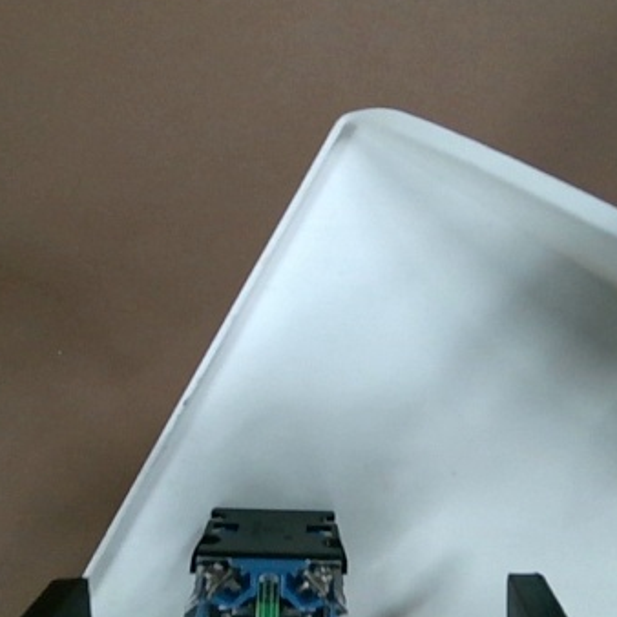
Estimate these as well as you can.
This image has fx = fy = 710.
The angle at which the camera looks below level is 83 deg.
